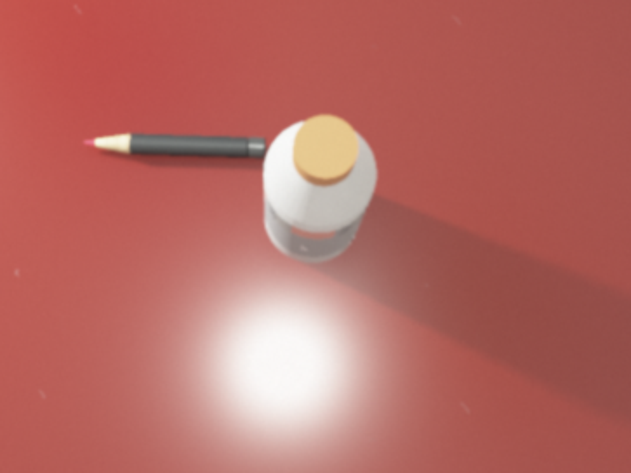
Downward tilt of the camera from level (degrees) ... 76
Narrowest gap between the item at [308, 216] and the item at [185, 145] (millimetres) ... 17
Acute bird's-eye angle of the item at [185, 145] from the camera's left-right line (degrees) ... 1
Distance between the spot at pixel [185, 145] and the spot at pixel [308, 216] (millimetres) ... 120
